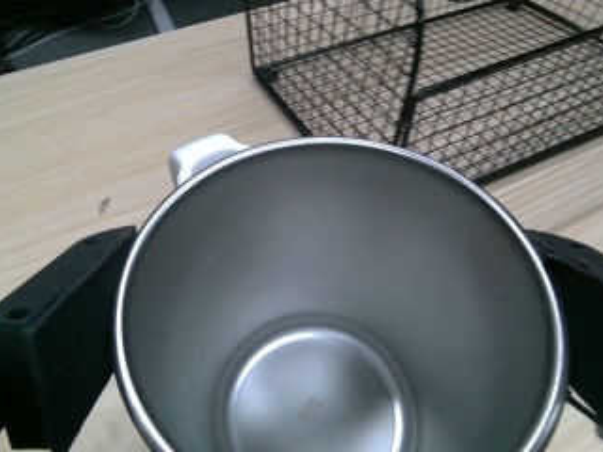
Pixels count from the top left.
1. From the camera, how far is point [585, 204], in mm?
That's 279mm.
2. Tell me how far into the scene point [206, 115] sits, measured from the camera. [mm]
That's 339mm.
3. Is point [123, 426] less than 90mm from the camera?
no
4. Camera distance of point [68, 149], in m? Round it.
Roughly 0.31m.
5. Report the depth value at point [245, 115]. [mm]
Depth: 339mm.
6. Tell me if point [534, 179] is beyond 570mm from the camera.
no
